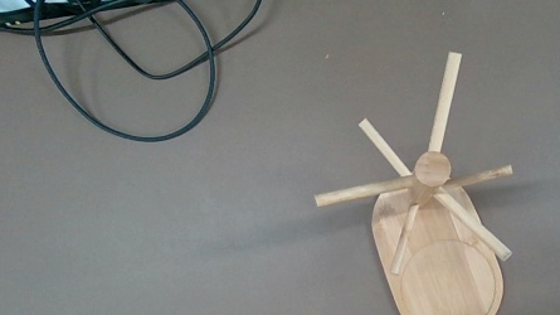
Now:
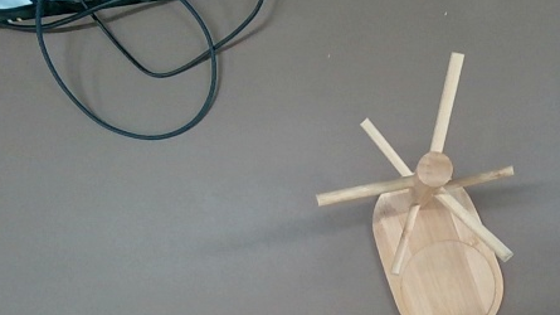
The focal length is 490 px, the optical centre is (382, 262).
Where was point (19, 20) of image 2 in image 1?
[17, 23]
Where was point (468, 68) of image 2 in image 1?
[466, 68]
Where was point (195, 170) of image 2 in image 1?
[194, 172]
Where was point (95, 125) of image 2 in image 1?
[93, 127]
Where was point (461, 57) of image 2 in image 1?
[458, 56]
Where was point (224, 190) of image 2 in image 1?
[223, 192]
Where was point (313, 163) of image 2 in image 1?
[312, 163]
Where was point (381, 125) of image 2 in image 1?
[380, 125]
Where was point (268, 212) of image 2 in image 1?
[268, 213]
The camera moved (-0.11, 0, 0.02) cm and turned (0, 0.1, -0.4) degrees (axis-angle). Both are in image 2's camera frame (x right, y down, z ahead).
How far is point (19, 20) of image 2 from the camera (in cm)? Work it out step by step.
In image 1: (17, 23)
Lens distortion: small
With the camera's turn undone = (17, 23) rotated by (0, -0.1, 0.4) degrees = (17, 20)
Shift in x = 17 - 19 = -2 px, too small to triangulate
Estimated depth: about 61.3 cm
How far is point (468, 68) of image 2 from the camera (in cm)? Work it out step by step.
In image 1: (466, 68)
Lens distortion: small
With the camera's turn undone = (466, 68) rotated by (0, -0.1, 0.4) degrees = (466, 69)
Shift in x = 466 - 468 = -2 px, too small to triangulate
Estimated depth: about 61.0 cm
